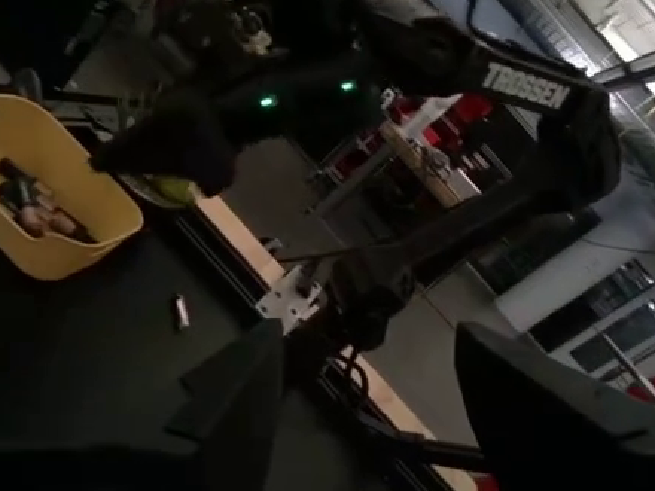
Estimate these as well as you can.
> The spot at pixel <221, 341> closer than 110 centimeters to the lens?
yes
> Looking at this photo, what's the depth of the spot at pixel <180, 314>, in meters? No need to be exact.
About 0.47 meters from the camera.
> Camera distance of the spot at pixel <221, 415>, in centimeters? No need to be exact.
The spot at pixel <221, 415> sits about 6 centimeters away.
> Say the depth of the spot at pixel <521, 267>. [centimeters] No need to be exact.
Looks like 455 centimeters.
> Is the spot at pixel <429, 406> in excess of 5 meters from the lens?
no
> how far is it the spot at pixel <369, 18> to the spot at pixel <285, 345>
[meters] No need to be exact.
approx 0.37 meters
